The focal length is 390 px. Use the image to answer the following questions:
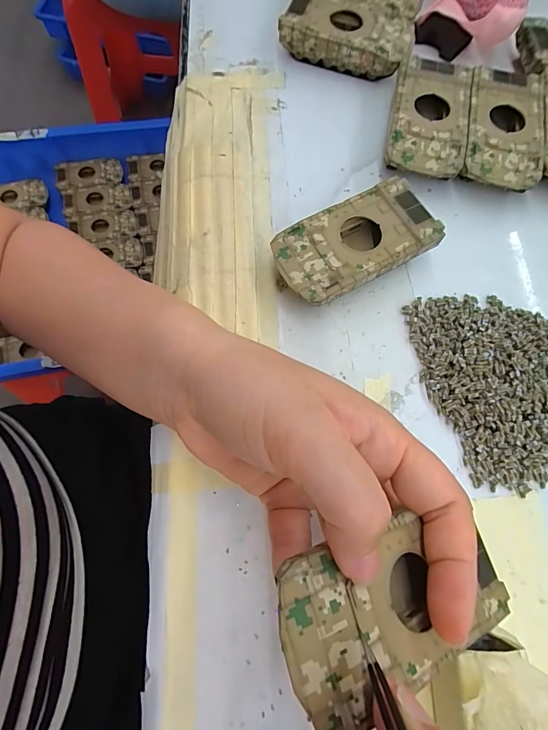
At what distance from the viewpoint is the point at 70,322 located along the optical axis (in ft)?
0.679

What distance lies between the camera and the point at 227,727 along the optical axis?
0.557 feet

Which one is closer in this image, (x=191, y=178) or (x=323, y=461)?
(x=323, y=461)

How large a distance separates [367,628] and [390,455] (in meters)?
0.057

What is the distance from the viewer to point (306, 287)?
0.718 feet

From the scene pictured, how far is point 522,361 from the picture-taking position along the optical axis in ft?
0.736

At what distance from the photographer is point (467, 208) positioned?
26.5 cm

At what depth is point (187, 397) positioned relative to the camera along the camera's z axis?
15.3 centimetres

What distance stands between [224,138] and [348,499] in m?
0.262

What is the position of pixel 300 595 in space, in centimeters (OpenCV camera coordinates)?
(0.8, 7.2, 12.0)

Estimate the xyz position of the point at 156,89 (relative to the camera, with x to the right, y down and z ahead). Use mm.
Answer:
(-373, -872, 1219)

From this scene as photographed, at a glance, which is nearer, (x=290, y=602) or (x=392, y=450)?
(x=290, y=602)

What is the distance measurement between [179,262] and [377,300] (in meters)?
0.126

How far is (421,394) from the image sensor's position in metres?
0.223

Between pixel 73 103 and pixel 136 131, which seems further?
pixel 73 103

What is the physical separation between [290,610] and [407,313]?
17.7 cm

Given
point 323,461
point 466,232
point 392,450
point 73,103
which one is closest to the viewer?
point 323,461

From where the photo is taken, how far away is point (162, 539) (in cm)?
19.5

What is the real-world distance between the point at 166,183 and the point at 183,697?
0.974ft

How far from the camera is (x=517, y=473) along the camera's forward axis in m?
0.207

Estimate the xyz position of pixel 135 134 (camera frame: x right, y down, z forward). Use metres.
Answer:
(-0.208, -0.347, 0.580)

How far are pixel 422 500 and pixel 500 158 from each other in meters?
0.233

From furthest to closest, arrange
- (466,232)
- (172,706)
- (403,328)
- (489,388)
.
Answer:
(466,232), (403,328), (489,388), (172,706)
